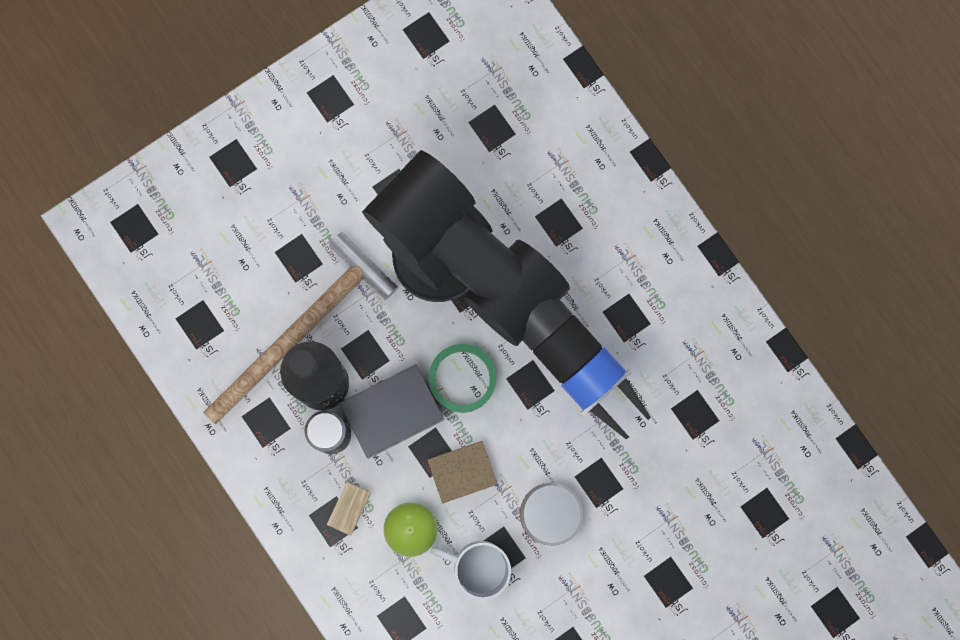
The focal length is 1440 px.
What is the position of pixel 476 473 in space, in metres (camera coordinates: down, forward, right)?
(0.210, 1.966, -0.005)

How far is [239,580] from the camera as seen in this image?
113.42 inches

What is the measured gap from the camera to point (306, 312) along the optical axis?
6.522 feet

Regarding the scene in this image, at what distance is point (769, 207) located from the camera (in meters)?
3.01

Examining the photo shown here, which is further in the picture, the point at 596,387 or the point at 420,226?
the point at 596,387

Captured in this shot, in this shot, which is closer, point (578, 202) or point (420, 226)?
point (420, 226)

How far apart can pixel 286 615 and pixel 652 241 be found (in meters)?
1.26

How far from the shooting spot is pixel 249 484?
1.98m

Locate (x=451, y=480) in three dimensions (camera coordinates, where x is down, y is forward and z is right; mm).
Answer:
(219, 1964, -39)

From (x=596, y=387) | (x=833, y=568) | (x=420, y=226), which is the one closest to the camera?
(x=420, y=226)

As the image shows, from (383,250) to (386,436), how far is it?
0.27 meters

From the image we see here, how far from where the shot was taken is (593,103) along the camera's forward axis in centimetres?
206.0

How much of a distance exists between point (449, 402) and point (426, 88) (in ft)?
1.48

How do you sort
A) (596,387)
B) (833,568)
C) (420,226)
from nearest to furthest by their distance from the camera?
1. (420,226)
2. (596,387)
3. (833,568)

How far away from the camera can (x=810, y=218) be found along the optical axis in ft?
9.87

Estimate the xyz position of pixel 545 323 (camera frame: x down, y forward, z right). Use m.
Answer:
(0.005, 1.867, 0.085)

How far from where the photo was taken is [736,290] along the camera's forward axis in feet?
6.67

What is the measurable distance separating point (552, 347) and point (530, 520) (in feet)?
0.82

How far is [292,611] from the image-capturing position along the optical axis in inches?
113.25

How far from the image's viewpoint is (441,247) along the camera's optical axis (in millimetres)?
1784

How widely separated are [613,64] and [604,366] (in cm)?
131.8

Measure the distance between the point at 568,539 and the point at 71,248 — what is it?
799mm
